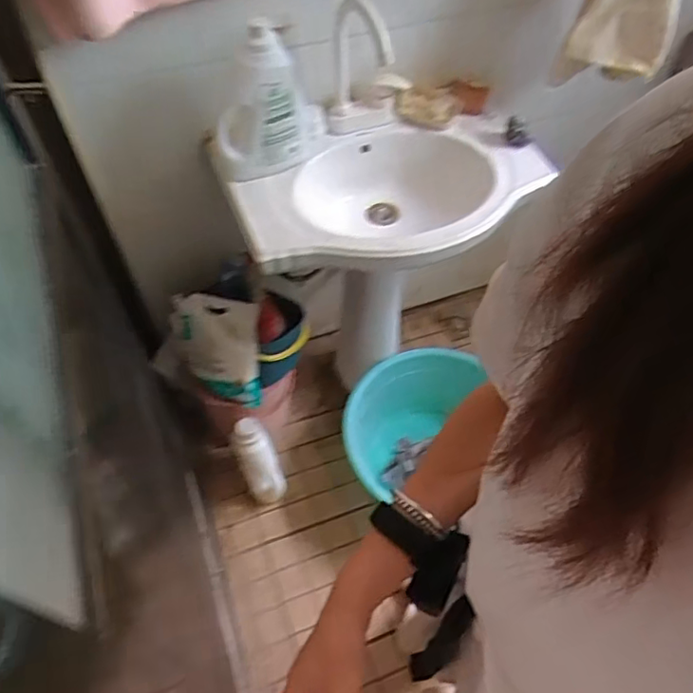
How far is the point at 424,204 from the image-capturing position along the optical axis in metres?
1.286

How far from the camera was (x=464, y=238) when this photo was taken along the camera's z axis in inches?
40.70

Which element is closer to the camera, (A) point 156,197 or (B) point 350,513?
(A) point 156,197

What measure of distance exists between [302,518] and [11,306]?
3.596 ft

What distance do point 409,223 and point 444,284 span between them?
21.62 inches

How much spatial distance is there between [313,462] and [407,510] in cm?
112.7

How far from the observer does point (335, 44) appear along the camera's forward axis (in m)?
1.126

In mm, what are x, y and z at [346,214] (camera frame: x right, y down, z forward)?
(-1, -278, 1222)

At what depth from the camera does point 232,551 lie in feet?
4.582

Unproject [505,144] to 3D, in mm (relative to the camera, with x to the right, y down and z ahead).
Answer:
(316, -401, 1157)

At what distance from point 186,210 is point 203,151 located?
157mm

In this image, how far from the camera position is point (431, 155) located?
4.072 ft

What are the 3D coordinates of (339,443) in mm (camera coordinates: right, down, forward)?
(-20, 270, 1615)

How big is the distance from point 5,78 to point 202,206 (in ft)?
1.873

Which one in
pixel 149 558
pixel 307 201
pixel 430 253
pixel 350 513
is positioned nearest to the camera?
pixel 430 253

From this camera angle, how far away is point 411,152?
123.2cm

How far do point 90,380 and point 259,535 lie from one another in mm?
548

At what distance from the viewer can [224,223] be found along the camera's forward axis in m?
1.356

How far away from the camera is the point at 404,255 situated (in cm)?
100.6

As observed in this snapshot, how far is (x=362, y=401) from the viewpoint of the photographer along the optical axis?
154.3cm

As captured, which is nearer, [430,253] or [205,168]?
[430,253]

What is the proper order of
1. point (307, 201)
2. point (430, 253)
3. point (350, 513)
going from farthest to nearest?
point (350, 513) → point (307, 201) → point (430, 253)

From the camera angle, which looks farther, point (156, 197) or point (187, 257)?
point (187, 257)
